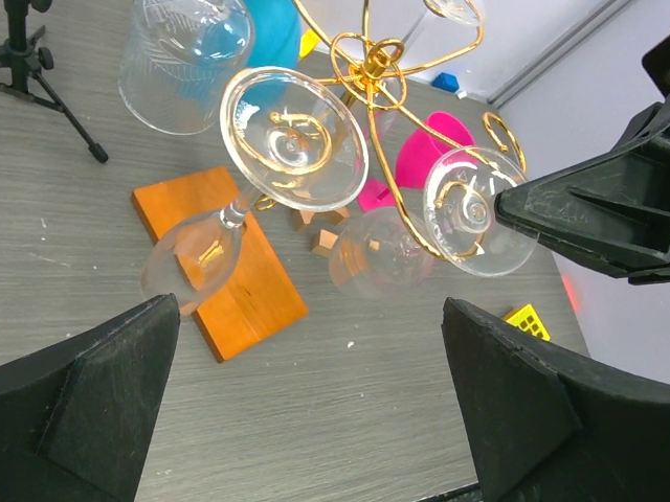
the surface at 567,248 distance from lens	24 centimeters
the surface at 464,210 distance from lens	23 centimeters
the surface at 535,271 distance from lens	85 centimeters
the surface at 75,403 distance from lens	8 centimeters
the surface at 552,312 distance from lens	82 centimeters
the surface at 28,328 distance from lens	40 centimeters
